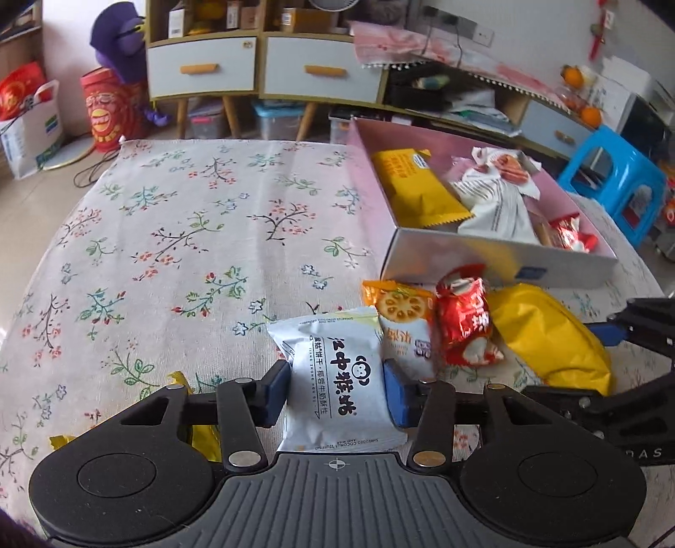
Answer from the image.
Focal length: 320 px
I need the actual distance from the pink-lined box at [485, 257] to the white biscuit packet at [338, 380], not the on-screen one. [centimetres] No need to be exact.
13
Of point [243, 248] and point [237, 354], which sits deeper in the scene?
point [243, 248]
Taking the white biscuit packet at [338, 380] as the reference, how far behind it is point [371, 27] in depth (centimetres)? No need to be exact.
59
